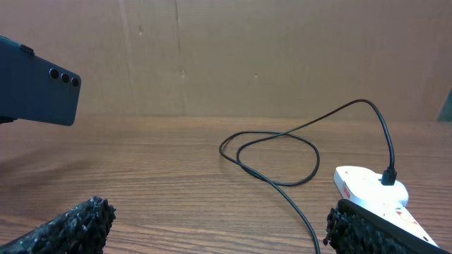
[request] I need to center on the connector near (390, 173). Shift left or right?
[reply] I'd say right.
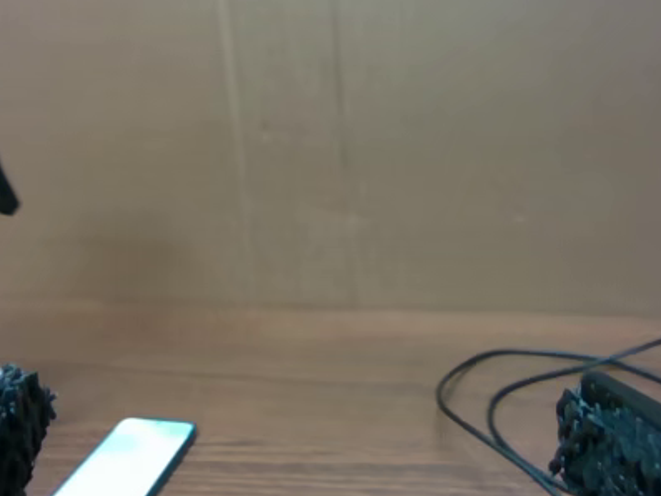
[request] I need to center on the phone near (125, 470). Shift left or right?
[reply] I'd say left.
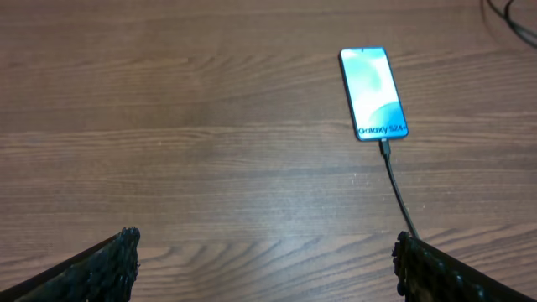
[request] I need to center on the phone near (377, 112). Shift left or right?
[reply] I'd say right.
